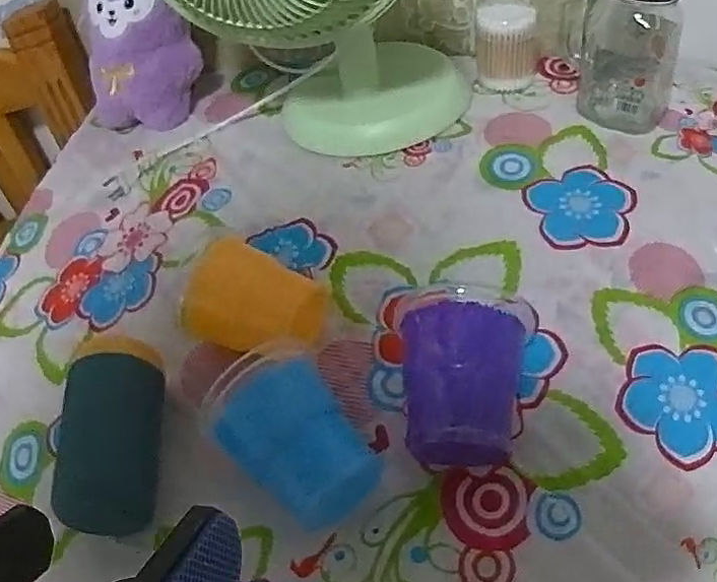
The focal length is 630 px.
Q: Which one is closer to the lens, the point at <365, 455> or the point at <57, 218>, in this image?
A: The point at <365, 455> is nearer.
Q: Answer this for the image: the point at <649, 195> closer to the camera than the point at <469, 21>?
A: yes
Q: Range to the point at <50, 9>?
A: 59.5 cm.
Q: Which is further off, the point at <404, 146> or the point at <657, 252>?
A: The point at <404, 146>, I'd say.
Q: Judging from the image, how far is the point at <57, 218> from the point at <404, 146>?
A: roughly 33.9 cm
